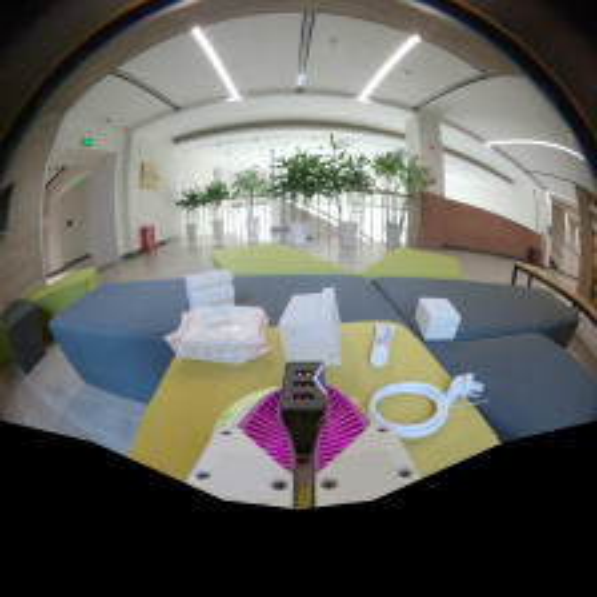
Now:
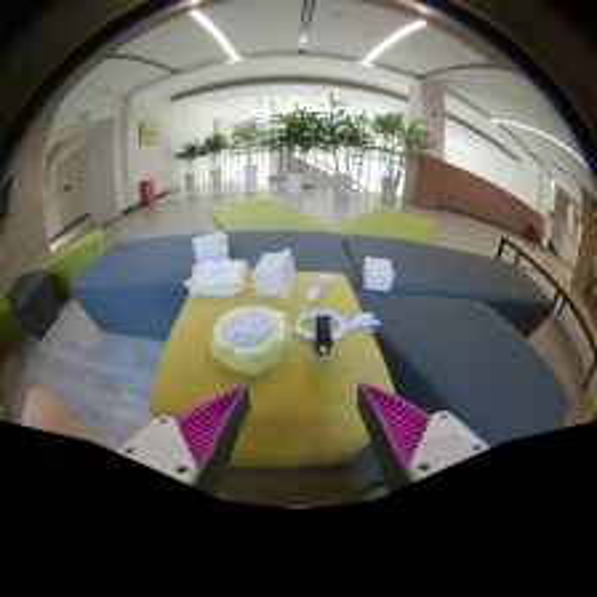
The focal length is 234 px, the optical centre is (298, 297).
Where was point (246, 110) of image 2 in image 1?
[246, 159]
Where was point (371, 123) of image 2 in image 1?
[372, 164]
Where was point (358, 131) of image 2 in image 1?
[360, 174]
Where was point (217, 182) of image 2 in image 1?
[219, 233]
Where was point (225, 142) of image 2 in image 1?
[226, 191]
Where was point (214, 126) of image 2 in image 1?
[215, 175]
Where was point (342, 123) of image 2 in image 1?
[344, 166]
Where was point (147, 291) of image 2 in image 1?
[127, 345]
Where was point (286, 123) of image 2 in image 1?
[288, 168]
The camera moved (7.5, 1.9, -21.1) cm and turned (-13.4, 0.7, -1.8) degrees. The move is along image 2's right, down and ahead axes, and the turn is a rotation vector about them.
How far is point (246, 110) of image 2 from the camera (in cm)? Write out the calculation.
Same point in image 1: (246, 159)
Lens distortion: too large to triangulate
Estimated depth ≈ 480.8 cm
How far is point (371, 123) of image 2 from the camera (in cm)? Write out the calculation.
Same point in image 1: (372, 164)
Lens distortion: too large to triangulate
Estimated depth ≈ 312.3 cm
